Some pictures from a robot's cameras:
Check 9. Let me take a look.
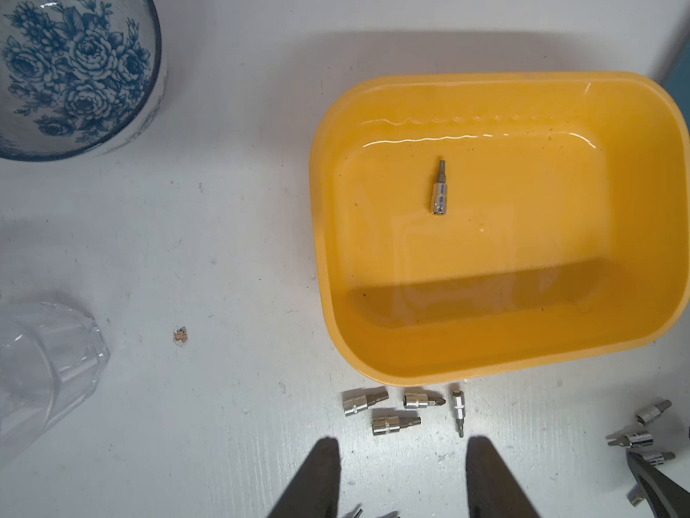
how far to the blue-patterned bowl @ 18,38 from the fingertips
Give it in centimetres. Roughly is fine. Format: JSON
{"value_cm": 28}
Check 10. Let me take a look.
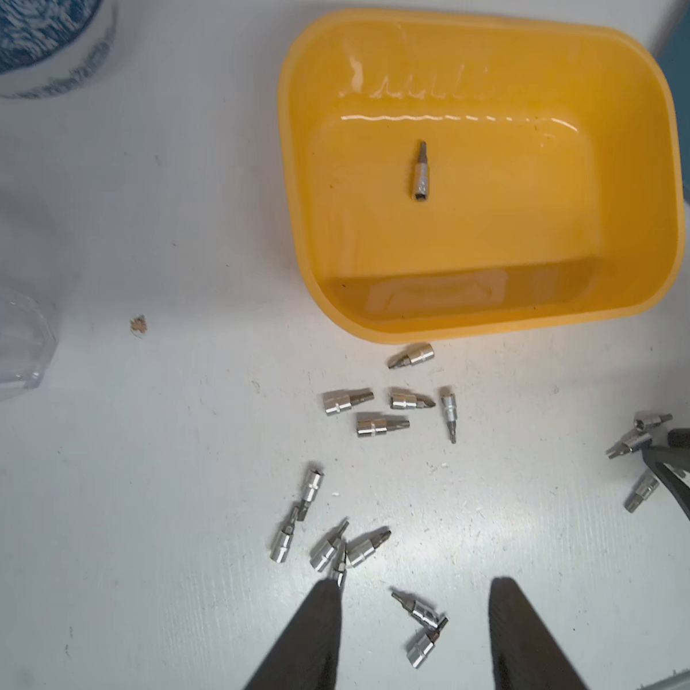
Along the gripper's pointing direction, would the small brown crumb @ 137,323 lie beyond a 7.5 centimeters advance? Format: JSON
{"value": true}
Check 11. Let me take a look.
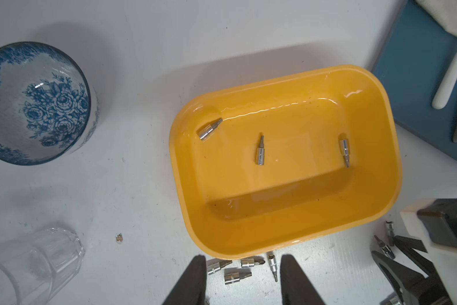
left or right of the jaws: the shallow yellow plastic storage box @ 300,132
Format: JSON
{"value": "right"}
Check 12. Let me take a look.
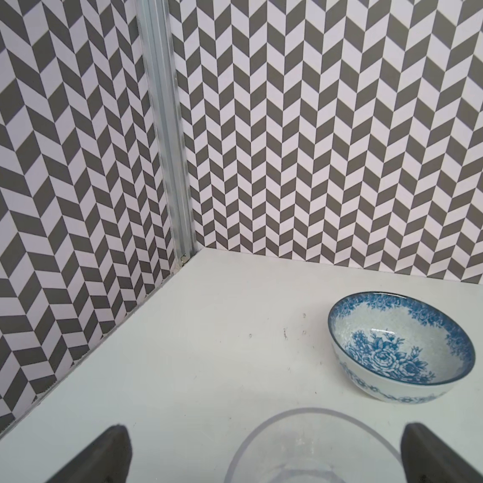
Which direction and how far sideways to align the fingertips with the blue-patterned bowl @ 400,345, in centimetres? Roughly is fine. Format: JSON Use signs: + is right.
{"right_cm": 17}
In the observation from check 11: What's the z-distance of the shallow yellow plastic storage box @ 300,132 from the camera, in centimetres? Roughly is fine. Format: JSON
{"value_cm": 28}
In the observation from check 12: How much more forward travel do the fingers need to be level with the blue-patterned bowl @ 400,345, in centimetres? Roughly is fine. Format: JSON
{"value_cm": 16}
